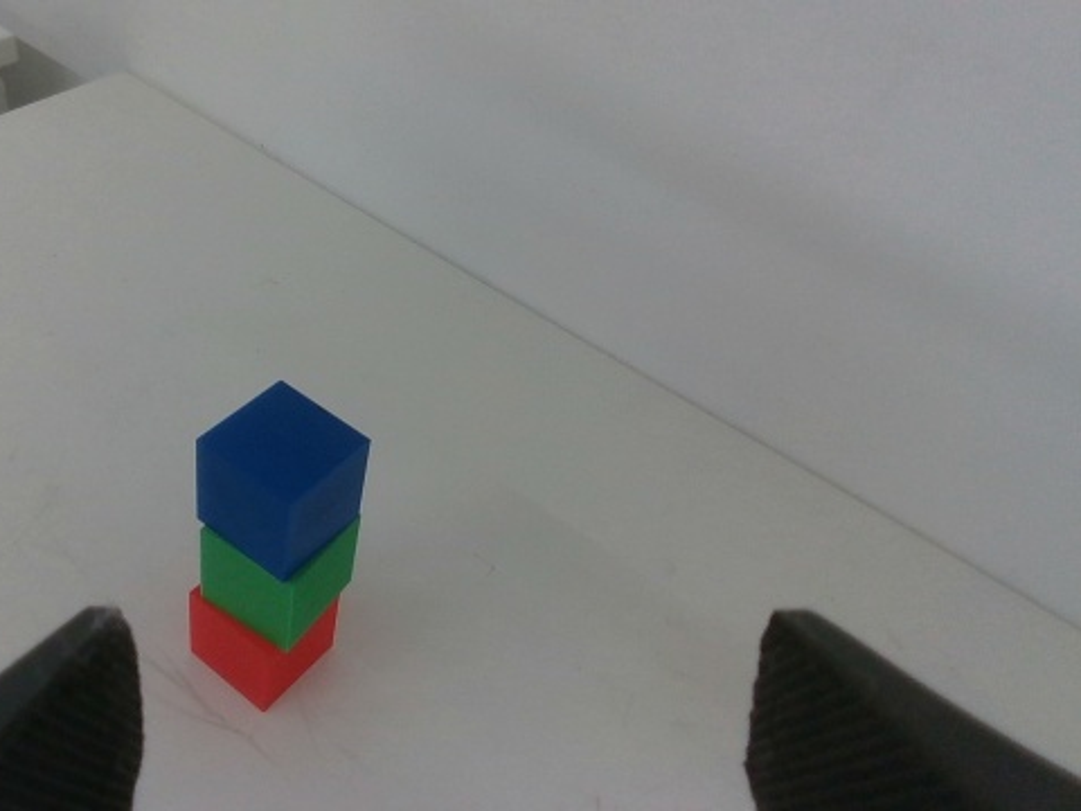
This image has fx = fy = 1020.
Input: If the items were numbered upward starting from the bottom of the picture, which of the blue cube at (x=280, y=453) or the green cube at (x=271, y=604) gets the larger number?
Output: the blue cube
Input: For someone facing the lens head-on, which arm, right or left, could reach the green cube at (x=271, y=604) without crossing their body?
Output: right
